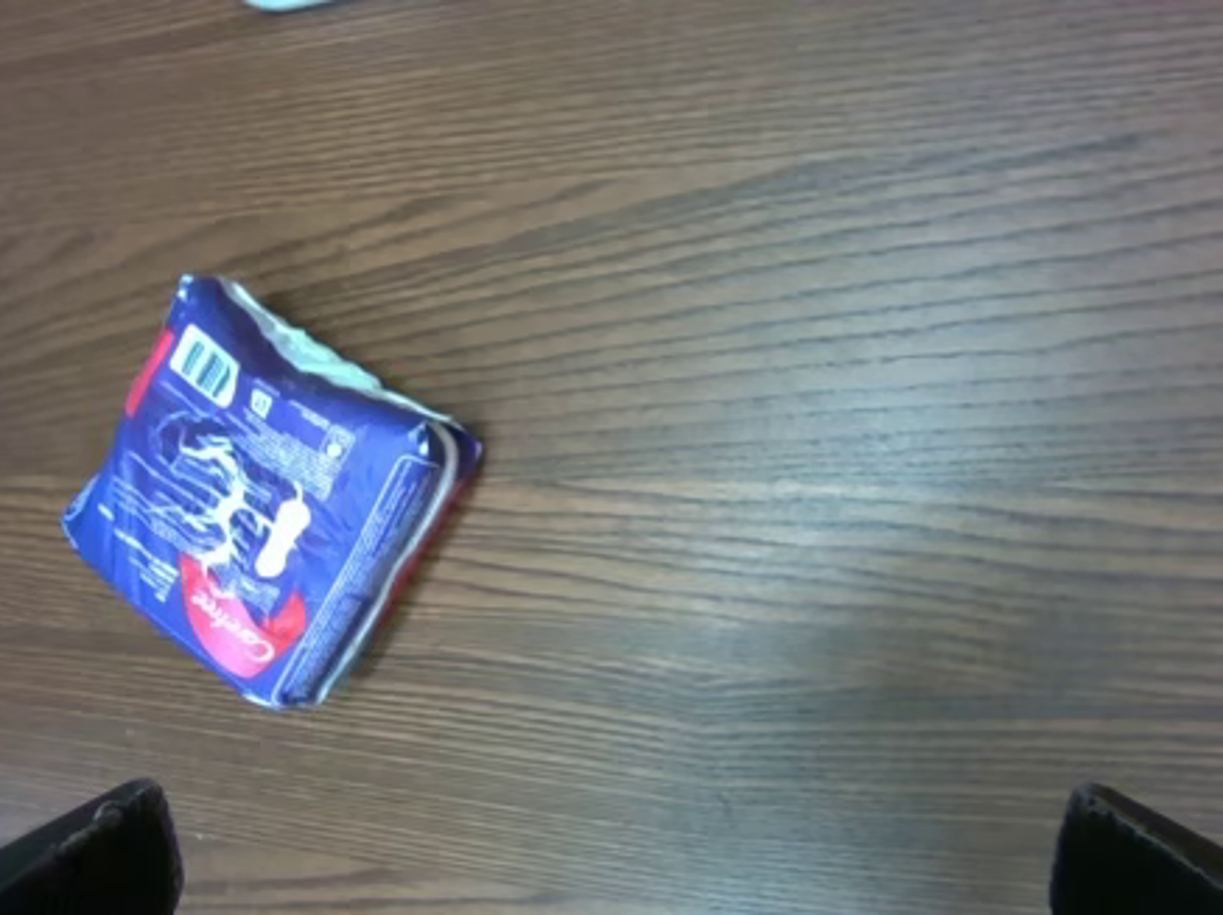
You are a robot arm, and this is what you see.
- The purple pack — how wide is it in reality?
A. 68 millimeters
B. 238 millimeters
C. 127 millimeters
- C. 127 millimeters
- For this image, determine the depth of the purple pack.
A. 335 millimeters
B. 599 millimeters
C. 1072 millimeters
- A. 335 millimeters
